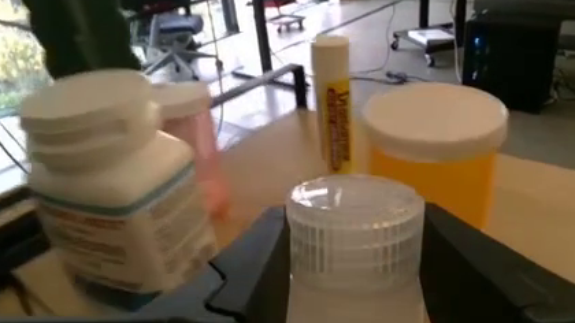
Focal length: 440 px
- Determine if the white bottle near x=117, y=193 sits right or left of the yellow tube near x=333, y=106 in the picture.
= left
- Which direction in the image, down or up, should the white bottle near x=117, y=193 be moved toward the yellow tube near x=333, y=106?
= up
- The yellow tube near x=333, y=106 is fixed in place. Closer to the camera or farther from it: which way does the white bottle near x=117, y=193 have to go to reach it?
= farther
